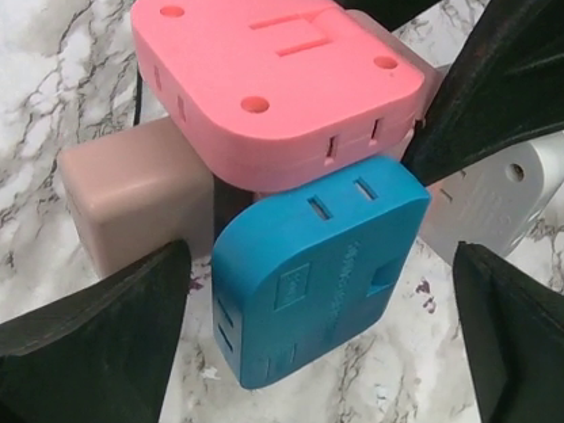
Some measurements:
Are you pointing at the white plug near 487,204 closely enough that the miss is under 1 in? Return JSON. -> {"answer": false}
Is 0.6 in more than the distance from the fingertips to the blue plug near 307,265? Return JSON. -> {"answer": false}
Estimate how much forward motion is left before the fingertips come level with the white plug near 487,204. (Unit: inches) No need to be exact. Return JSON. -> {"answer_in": 1}
